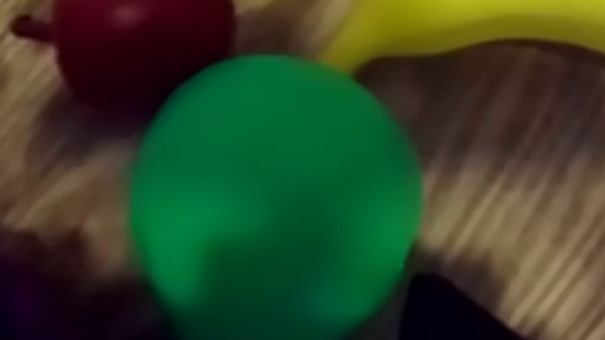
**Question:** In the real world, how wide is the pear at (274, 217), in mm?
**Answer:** 63 millimetres.

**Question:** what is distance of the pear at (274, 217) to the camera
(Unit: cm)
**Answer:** 12.1 centimetres.

